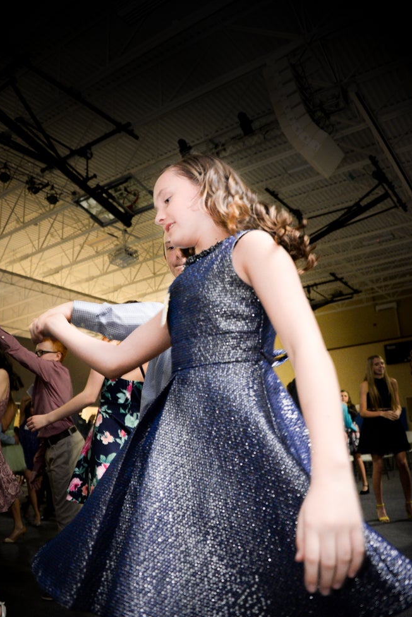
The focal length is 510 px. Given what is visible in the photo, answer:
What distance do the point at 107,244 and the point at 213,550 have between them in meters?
13.0

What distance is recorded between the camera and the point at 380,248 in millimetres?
13644

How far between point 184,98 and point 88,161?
7.46ft

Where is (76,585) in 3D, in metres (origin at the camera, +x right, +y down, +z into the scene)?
(-0.18, 0.38, 0.72)

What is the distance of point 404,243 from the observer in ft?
46.2

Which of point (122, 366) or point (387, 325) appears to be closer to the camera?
point (122, 366)

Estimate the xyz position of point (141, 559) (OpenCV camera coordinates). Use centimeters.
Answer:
(-8, 33, 67)

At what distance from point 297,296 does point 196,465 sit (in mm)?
279

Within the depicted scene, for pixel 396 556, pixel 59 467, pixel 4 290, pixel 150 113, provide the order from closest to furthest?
pixel 396 556
pixel 59 467
pixel 150 113
pixel 4 290

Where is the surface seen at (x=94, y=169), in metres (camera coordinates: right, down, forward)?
(-2.18, -2.73, 10.05)

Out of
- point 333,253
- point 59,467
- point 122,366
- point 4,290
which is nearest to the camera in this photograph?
point 122,366

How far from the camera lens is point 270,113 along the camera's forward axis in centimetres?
858

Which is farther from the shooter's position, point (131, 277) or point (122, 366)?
point (131, 277)

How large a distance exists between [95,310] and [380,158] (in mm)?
9873

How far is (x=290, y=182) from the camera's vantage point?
35.0ft

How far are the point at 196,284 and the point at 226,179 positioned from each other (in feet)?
1.03

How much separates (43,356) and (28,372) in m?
11.1

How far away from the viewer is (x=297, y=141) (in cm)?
707

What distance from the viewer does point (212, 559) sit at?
2.16 ft

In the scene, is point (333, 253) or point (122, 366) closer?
point (122, 366)

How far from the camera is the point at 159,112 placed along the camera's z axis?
314 inches

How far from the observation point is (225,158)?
9696mm

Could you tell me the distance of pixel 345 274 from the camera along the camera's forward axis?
1610 cm
